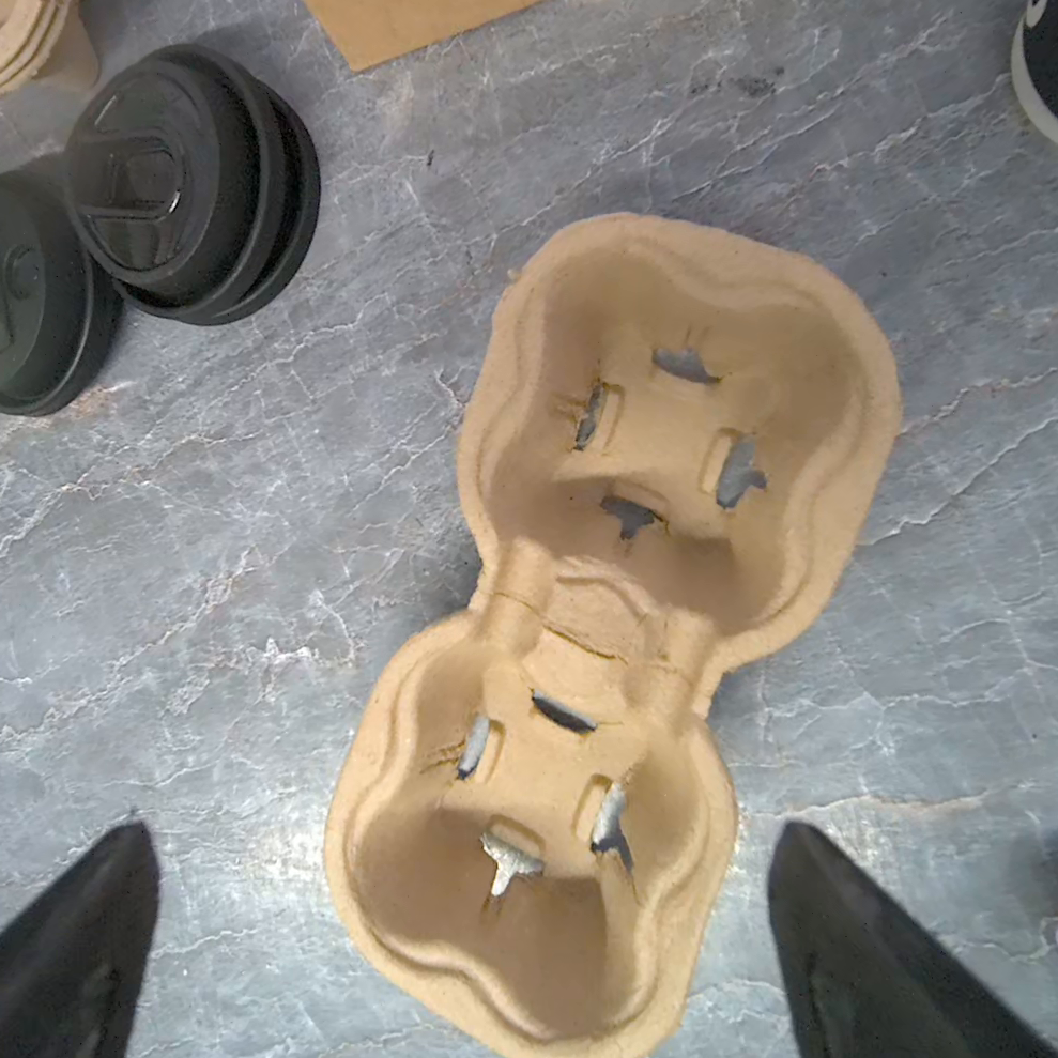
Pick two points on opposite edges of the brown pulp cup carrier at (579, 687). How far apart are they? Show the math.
Real size: about 21.3 cm
Edge pixels: (456, 1024), (745, 240)
Size in pixels = sqrt((745 - 456)^2 + (1024 - 240)^2) = 836 px
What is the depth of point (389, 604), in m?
0.257
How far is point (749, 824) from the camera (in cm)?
22.6
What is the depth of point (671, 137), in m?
0.238
